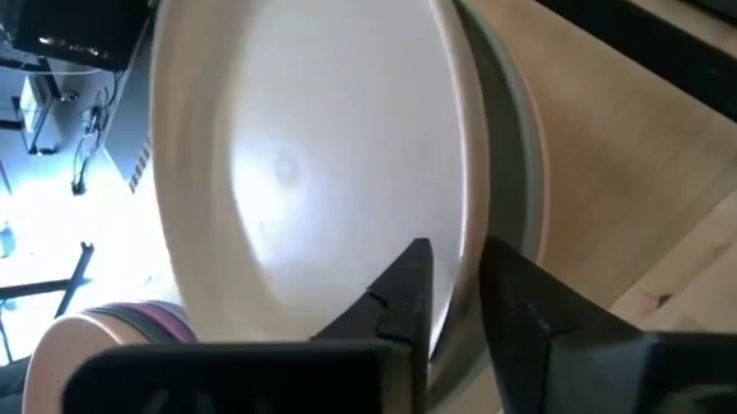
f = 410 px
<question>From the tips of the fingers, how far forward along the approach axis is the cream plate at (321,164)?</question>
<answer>49 millimetres</answer>
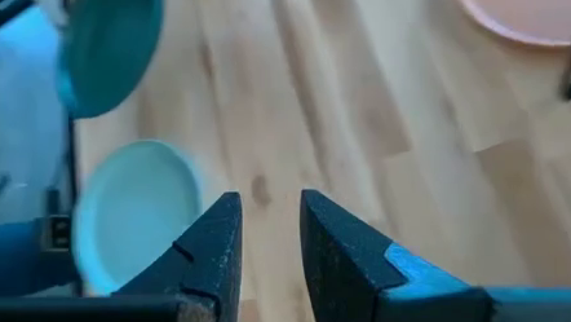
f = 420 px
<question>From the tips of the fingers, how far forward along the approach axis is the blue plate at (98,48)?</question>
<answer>404 millimetres</answer>
